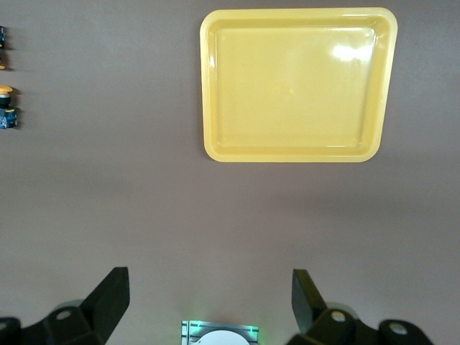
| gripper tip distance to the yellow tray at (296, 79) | 444 mm |
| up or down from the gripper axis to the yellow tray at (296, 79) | up |
